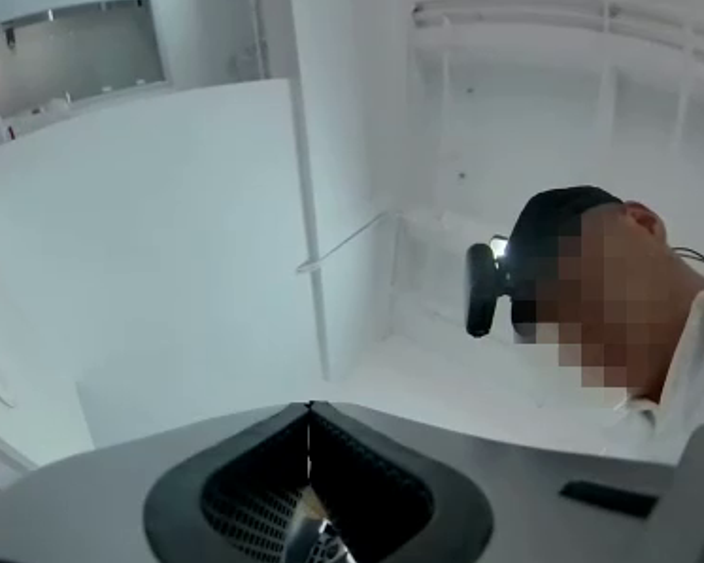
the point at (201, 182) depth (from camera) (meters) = 1.04
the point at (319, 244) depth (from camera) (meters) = 1.73
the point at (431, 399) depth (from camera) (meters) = 2.45
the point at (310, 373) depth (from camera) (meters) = 2.30
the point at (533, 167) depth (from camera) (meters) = 1.86
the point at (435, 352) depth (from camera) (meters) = 2.85
